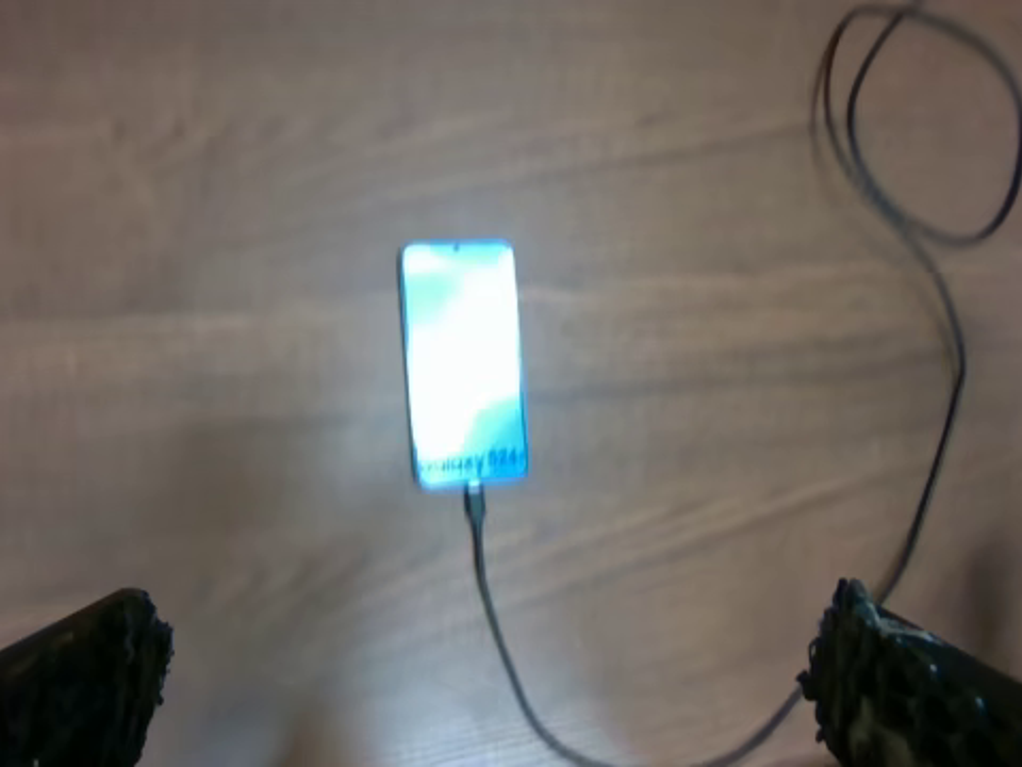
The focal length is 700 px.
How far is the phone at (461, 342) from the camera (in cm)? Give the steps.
Physical size ≈ 16.0 cm
Opposite edges: (453, 241), (473, 485)
Size in pixels = √((473 − 453)² + (485 − 241)²) = 245 px
Distance from the camera = focal length × physical size ÷ size in pixels = 700 × 16.0 ÷ 245 = 45.7 cm
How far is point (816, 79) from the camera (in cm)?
53.8
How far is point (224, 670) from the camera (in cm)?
41.5
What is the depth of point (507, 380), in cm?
45.8
